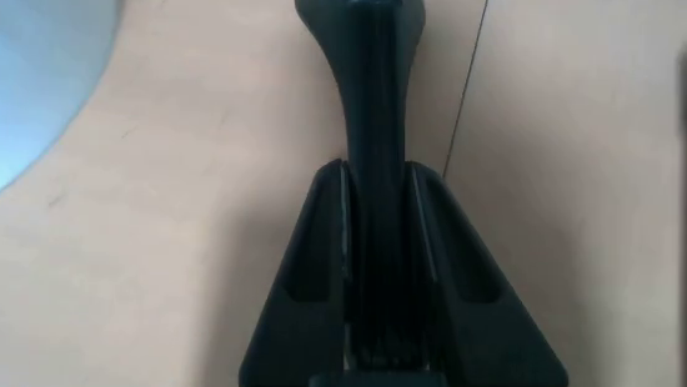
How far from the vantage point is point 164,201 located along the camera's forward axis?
0.149 meters

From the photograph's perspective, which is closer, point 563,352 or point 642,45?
point 563,352

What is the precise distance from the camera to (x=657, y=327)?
11.9cm

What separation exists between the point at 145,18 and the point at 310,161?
0.106 meters

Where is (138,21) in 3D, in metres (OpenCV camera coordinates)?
(-0.091, -0.076, 0.180)

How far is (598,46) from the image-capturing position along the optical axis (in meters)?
0.164

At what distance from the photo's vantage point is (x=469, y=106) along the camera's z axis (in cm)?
15.6

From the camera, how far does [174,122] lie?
0.163 meters

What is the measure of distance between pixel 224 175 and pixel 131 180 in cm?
3.6

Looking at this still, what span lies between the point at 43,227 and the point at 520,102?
184 mm

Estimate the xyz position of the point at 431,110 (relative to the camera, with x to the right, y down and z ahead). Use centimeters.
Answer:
(3.4, -3.2, 15.7)

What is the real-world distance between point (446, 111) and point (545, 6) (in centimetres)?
7.3

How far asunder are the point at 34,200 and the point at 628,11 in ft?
0.829

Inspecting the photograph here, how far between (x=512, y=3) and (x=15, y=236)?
0.221 m

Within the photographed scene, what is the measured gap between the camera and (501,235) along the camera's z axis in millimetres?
134

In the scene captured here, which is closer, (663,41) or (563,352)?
(563,352)

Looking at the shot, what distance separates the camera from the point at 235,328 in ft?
0.423

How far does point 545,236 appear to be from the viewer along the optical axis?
0.133 m

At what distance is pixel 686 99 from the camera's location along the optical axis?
15.0 cm

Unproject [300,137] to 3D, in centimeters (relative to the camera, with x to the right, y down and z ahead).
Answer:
(-1.7, -2.1, 15.6)
